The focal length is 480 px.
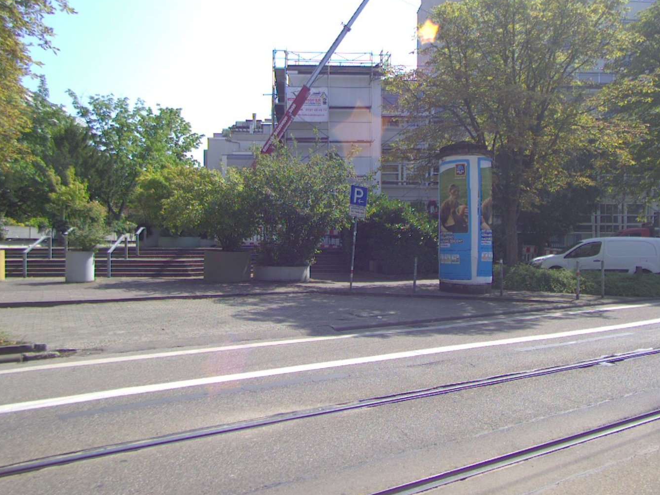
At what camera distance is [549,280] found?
1553cm

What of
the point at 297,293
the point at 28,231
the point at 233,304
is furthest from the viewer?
the point at 28,231

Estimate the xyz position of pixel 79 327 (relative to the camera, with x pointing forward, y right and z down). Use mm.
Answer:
(8658, -4544, 1393)

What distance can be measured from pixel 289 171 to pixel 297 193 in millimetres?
833

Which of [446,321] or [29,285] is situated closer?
[446,321]

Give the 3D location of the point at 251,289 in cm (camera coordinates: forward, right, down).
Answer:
(1389, -227, 116)

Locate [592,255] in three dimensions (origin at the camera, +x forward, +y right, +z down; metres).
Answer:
(17.67, 9.43, 0.25)

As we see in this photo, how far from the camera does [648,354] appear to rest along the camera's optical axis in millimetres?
6960

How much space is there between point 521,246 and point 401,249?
860 cm

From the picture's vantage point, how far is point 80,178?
26.5 m

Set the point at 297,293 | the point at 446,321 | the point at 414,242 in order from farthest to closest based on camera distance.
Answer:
the point at 414,242 → the point at 297,293 → the point at 446,321

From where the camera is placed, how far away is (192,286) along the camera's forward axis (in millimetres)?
14574

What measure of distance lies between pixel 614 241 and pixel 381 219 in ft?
27.3

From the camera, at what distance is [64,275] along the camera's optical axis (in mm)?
15315

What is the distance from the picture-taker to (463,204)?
14.0 metres

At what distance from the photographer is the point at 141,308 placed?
35.2 feet

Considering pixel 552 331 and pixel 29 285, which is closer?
pixel 552 331

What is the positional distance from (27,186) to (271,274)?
23645 millimetres

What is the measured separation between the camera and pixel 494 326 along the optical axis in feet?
30.9

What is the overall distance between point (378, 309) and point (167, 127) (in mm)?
42815

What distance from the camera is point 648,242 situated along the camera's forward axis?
17.3 m

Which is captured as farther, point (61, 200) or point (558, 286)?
point (61, 200)

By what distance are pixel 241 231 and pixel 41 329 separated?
26.4ft
